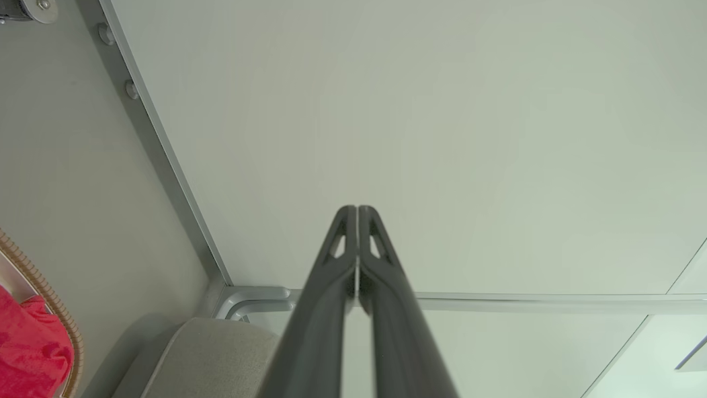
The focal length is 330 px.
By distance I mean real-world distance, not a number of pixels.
> I'd like to know the distance between the point at column 290, row 189 and the point at column 50, row 42.
457 mm
> Quick one: depth of the point at column 221, row 139?
633 mm
> What's the distance to the point at column 252, row 7 from the camera position?
487 mm
> Camera distance of the point at column 50, row 42?
475 mm
> Need depth of the point at column 15, row 312 from the camera.
293 mm
